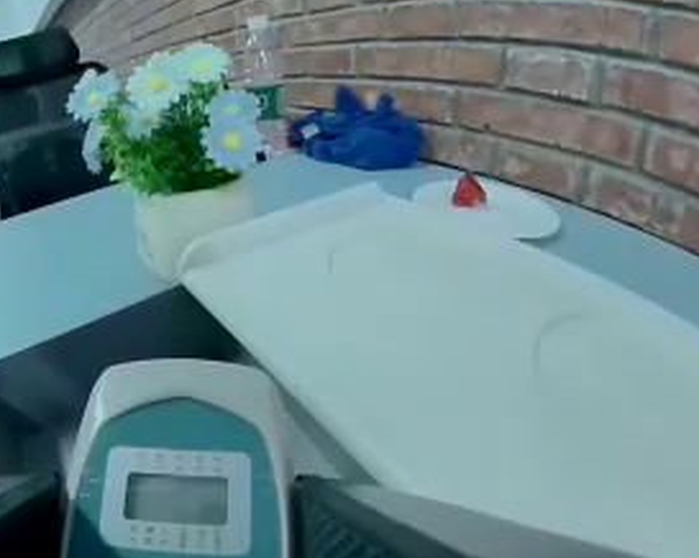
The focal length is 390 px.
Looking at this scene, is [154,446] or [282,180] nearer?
[154,446]

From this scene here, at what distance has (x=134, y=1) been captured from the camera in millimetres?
1028

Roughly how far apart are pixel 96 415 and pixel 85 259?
318 millimetres

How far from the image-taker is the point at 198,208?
0.259 metres

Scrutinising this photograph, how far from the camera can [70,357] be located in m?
0.144

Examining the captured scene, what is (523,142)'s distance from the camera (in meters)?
0.515

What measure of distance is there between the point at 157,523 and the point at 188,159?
0.775 ft

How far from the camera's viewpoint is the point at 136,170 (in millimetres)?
230

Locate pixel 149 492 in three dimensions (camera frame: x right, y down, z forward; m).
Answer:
(-0.040, 0.048, 0.070)

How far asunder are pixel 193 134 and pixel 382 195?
0.418ft

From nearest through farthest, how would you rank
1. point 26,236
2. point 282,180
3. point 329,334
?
point 329,334, point 26,236, point 282,180

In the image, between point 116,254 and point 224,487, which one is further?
point 116,254

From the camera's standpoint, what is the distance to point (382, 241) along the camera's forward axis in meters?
0.202

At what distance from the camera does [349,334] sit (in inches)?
5.59

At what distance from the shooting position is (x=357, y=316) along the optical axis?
15.2cm

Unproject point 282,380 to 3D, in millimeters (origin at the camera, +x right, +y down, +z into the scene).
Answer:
(-20, 33, 123)

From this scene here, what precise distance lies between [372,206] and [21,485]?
0.721ft

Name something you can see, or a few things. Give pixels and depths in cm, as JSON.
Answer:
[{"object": "remote control", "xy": [157, 536], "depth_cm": 6.5}]
